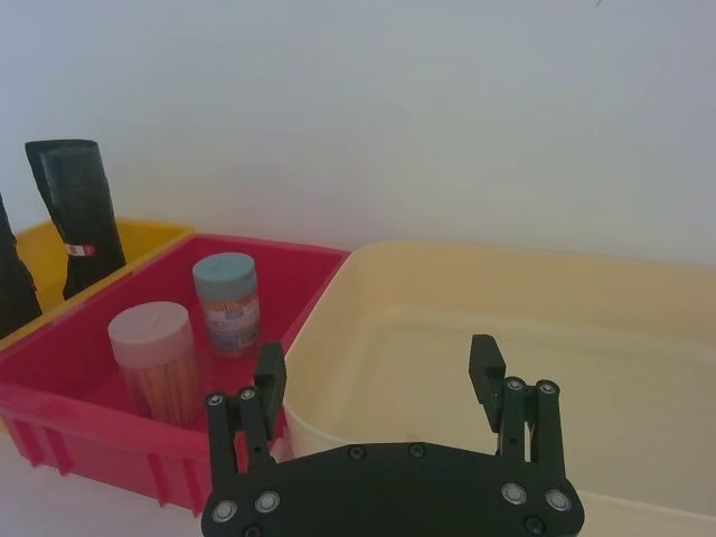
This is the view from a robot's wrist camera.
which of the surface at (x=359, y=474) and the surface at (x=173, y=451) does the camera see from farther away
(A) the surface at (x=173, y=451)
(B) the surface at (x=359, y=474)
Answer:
A
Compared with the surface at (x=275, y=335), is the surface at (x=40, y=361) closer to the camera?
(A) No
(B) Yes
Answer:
B
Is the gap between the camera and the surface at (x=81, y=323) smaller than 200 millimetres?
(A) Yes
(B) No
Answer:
B
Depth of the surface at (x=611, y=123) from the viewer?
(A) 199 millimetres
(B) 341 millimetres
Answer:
B
